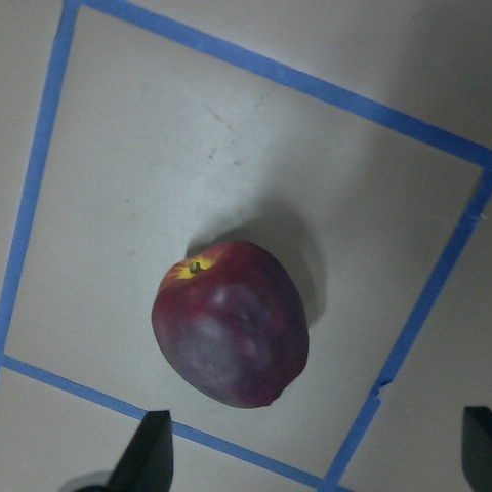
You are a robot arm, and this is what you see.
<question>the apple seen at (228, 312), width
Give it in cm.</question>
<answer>7.4 cm</answer>
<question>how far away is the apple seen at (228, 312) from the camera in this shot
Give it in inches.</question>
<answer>8.9 in</answer>
